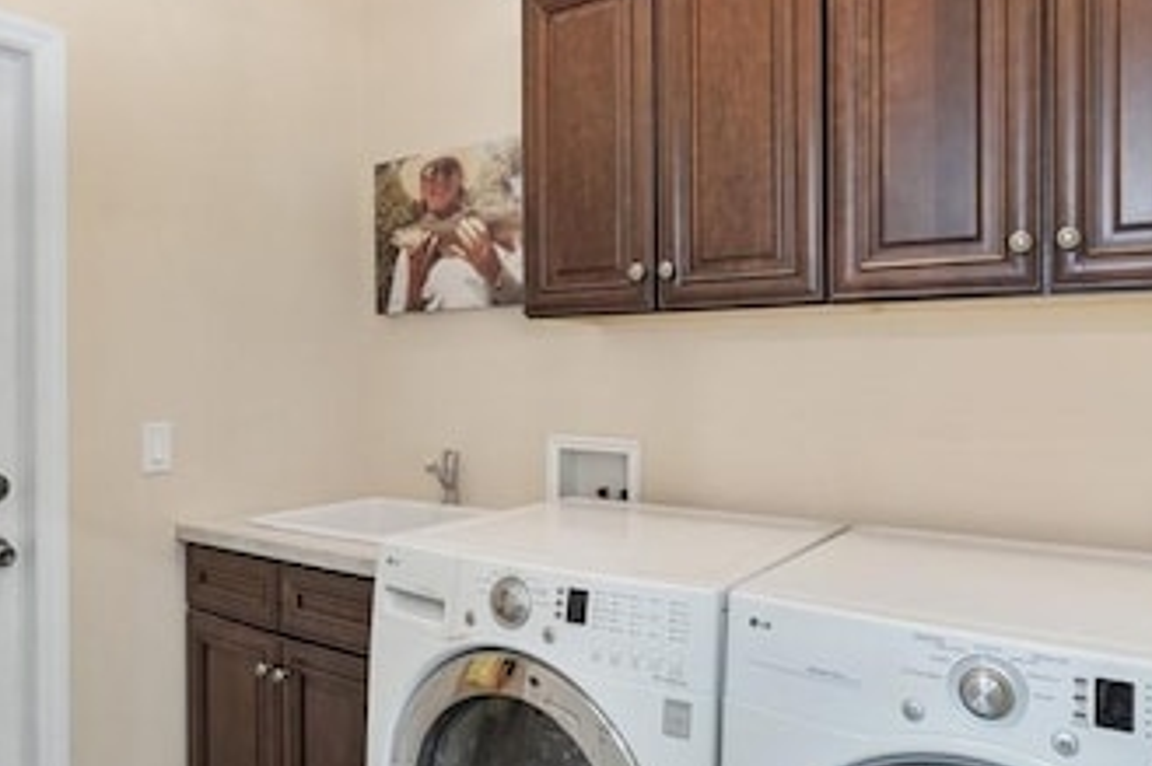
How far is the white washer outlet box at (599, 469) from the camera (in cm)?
229.2
